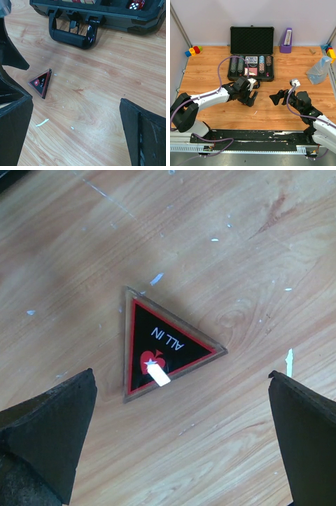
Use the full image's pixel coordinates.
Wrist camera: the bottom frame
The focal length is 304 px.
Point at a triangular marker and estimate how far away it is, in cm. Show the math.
Pixel: (163, 345)
Opposite edges: (124, 345), (221, 345)
Size in the image = 221 - 124 = 97 px
Physical size ≈ 5.7 cm
Distance = focal length · physical size / size in the image = 304 · 5.7 / 97 = 17.9 cm
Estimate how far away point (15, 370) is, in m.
0.17
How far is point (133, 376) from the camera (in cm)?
17.8
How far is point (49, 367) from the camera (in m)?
0.17
